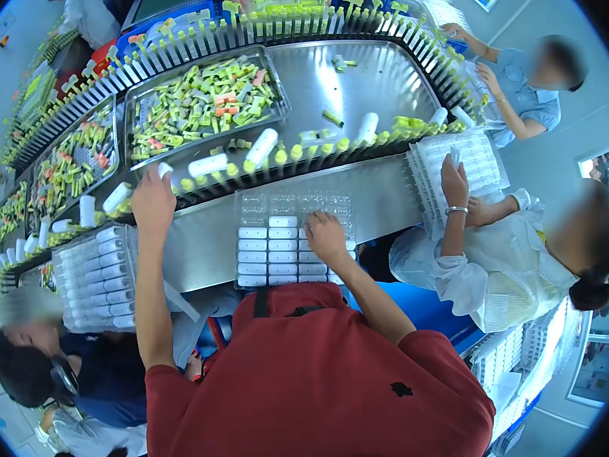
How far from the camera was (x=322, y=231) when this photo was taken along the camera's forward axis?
1.814ft

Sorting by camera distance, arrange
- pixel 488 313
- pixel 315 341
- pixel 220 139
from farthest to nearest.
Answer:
1. pixel 220 139
2. pixel 488 313
3. pixel 315 341

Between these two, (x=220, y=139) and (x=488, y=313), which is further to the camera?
(x=220, y=139)

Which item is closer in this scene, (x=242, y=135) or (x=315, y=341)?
(x=315, y=341)

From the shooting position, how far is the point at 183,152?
0.65 m

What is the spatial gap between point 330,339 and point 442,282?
341 millimetres

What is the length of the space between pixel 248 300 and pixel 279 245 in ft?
0.55

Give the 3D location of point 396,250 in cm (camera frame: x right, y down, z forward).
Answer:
(39.3, 9.5, 94.4)

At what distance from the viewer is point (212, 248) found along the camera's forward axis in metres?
0.62

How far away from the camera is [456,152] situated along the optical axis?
18.52 inches

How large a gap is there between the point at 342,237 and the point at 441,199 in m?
0.33

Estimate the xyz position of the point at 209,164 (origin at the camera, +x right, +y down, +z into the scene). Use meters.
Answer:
(-0.178, -0.121, 0.406)

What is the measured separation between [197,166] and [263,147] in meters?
0.13

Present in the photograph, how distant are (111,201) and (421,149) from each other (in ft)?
2.67

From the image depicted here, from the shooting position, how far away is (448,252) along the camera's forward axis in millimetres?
516

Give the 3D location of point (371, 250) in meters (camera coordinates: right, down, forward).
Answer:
(0.411, 0.138, 1.395)

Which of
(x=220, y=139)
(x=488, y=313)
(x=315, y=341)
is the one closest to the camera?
(x=315, y=341)

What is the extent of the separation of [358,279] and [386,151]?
16.30 inches

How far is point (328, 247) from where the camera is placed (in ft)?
1.76

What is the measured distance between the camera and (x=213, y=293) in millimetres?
898

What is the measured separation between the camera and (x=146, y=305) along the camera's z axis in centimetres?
33.4

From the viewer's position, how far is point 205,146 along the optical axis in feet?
2.16
